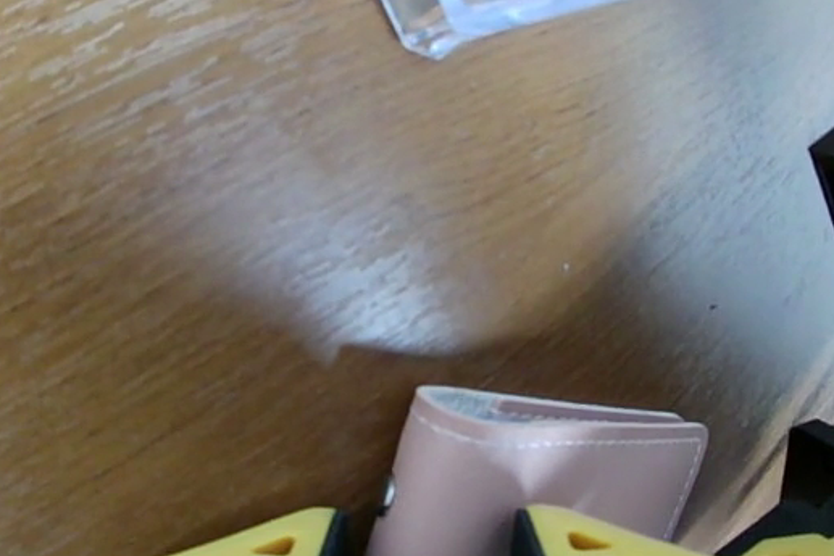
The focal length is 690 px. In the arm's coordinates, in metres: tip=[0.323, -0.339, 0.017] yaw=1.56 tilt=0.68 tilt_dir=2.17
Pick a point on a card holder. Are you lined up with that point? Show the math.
Card holder: pixel (549, 463)
Where the gripper would land if lowered vertically: (459, 522)
Offset right in the image: about 0.008 m
Offset up in the image: about 0.012 m
Image right, in the arm's axes = (cos(yaw), sin(yaw)) = (cos(1.56), sin(1.56)) = (0.011, 1.000)
Image up, in the arm's axes = (-sin(yaw), cos(yaw)) = (-1.000, 0.011)
Move = offset right * image right + offset up * image up = 0.008 * (0.011, 1.000) + 0.012 * (-1.000, 0.011) = (-0.012, 0.008) m
Goal = tip + move = (0.323, -0.339) + (-0.012, 0.008) = (0.311, -0.331) m
Length of the move = sqrt((-0.012)^2 + 0.008^2) = 0.014 m
Lined up (within 0.02 m)? 0.014 < 0.02, so yes
